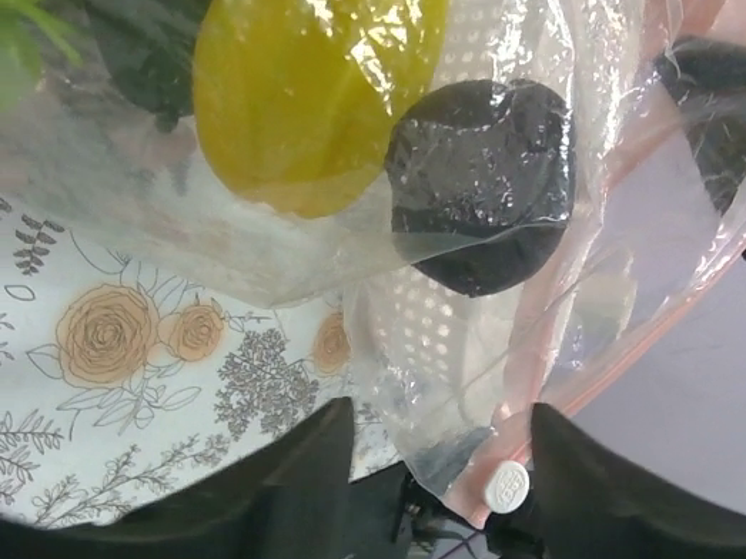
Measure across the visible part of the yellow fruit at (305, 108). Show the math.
Real size: about 4.7 cm
Endpoints: (194, 108), (408, 108)
Size in pixels = 408 - 194 = 214 px
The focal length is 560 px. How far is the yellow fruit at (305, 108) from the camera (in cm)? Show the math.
Distance = focal length * real size / size in pixels = 560 * 4.7 / 214 = 12.3 cm
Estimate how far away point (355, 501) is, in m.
0.430
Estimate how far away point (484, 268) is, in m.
0.140
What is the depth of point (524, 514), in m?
0.527
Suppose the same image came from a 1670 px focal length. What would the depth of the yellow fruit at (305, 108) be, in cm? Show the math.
Distance = focal length * real size / size in pixels = 1670 * 4.7 / 214 = 36.7 cm
